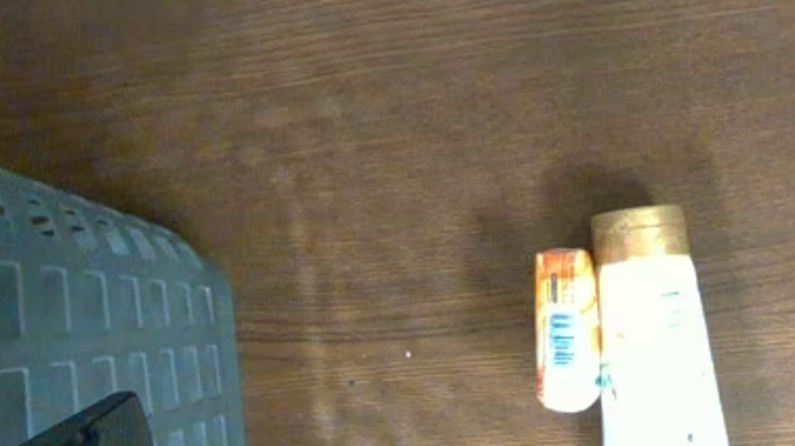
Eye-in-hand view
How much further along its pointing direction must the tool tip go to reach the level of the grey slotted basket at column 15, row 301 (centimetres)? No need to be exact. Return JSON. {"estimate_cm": 11}
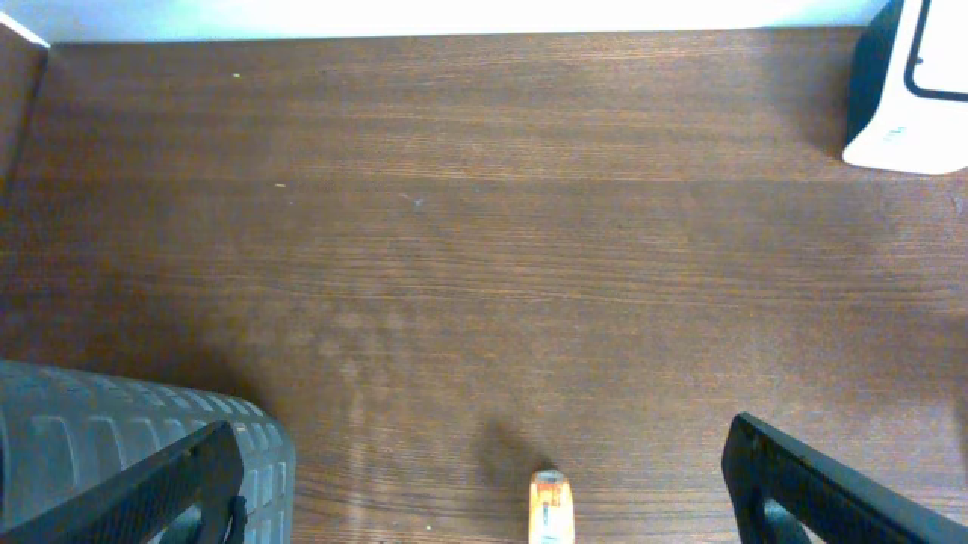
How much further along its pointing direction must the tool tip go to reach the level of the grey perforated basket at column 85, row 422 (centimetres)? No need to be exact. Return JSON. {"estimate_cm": 6}
